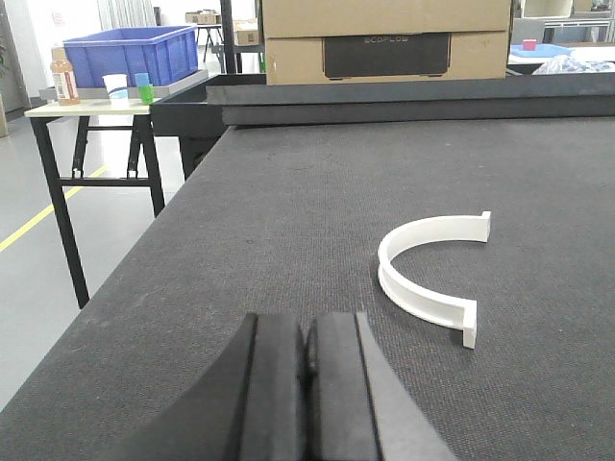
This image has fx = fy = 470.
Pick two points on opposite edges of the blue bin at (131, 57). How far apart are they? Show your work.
Actual size ≈ 49.0 cm
Edge pixels: (69, 59), (196, 55)
Size in pixels = √((196 - 69)² + (59 - 55)²) = 127 px
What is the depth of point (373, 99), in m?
0.958
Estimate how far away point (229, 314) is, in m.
0.386
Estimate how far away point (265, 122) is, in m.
1.002
